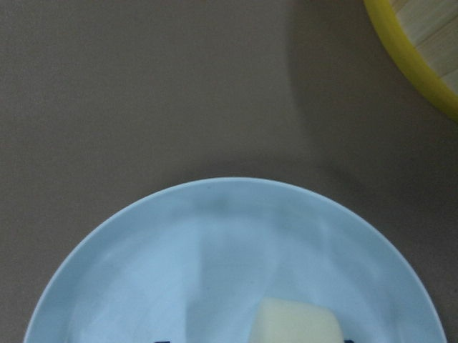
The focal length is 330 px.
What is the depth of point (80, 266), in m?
0.147
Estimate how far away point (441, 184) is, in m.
0.168
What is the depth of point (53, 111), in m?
0.169
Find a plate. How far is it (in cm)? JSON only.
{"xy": [180, 268], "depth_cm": 16.0}
